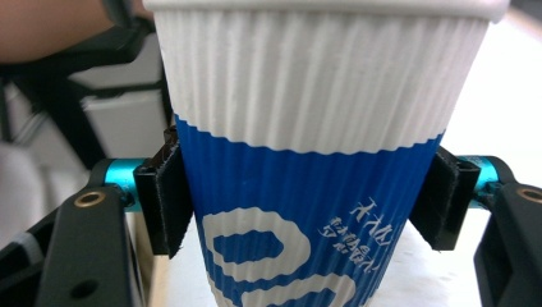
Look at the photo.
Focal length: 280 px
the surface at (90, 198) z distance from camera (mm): 70
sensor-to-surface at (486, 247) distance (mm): 71
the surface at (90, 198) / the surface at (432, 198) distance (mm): 96
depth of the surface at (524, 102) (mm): 311
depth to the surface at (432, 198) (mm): 84
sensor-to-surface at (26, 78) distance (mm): 347
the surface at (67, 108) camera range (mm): 391
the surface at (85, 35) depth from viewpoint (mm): 319
